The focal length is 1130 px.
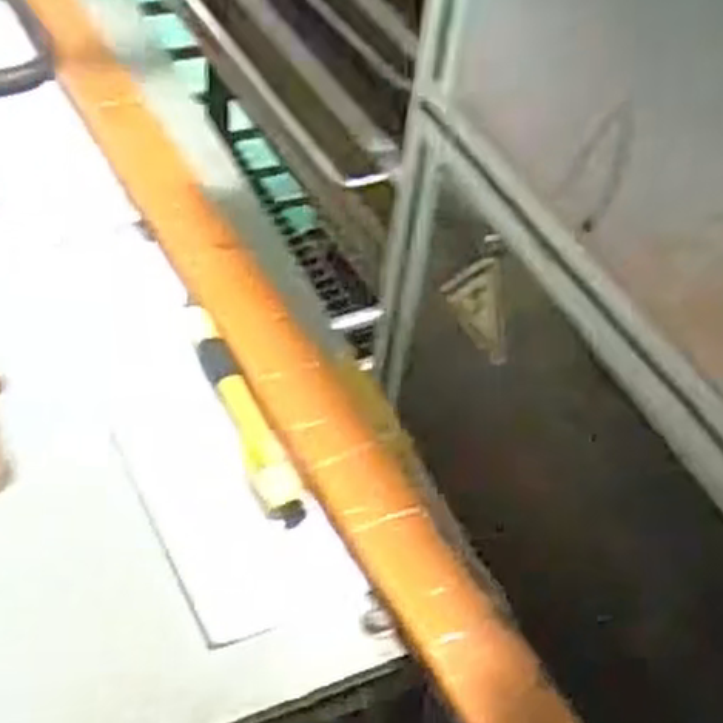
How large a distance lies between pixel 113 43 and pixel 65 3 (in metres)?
0.034

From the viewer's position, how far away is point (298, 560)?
1.345 ft

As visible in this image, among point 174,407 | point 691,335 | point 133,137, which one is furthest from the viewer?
point 133,137

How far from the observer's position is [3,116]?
1.937 feet

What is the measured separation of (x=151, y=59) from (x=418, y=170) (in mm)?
211

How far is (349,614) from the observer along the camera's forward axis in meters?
0.393

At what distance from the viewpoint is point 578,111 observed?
0.392 metres

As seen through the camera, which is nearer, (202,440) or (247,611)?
(247,611)

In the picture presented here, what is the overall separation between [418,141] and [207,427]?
0.521ft

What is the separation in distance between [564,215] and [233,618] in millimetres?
188

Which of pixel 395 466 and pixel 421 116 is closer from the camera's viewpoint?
pixel 395 466

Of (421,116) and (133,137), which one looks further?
(133,137)

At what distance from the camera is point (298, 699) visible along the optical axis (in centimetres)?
37.3

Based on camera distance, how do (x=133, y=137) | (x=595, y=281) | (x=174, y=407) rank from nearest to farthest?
(x=595, y=281), (x=174, y=407), (x=133, y=137)

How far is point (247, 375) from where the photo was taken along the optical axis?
0.459 meters

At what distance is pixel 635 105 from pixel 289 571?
0.200 meters

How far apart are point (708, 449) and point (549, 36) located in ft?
0.500

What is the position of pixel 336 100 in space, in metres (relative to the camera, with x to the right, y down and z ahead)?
(-0.016, -0.168, 0.738)

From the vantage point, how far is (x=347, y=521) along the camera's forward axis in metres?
0.410

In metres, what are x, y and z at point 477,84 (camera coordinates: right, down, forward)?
(0.045, -0.108, 0.444)

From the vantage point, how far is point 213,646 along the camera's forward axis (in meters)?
0.385

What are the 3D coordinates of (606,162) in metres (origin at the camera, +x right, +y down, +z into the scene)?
(0.083, -0.068, 0.384)

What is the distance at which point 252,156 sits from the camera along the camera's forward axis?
0.984m
